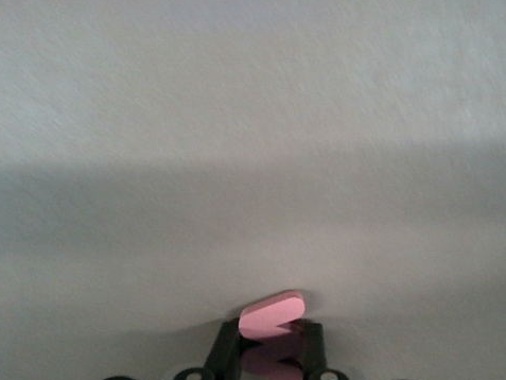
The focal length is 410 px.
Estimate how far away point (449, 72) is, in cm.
14.9
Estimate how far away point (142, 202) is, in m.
0.150
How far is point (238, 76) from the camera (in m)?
0.145
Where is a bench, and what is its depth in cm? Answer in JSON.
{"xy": [273, 105], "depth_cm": 14.7}
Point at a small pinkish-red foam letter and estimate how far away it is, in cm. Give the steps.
Pixel: (273, 313)
Endpoints: (243, 336), (302, 339)
Span in the image = sqrt((302 - 243)**2 + (339 - 336)**2) = 59 px
Real span ~ 2.2 cm
Depth = focal length * real span / span in the image = 410 * 2.2 / 59 = 15.3 cm
